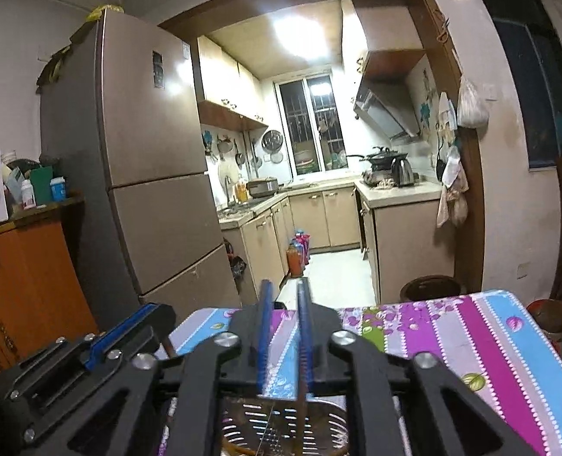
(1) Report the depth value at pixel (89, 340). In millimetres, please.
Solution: About 107 millimetres.
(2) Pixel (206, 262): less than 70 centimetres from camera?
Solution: No.
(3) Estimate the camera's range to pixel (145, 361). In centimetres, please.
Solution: About 6.5 centimetres.
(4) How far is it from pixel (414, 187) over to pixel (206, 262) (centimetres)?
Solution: About 133.6 centimetres.
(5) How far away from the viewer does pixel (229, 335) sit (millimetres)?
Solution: About 80 millimetres.
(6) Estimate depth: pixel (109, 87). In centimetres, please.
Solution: About 64.1 centimetres.
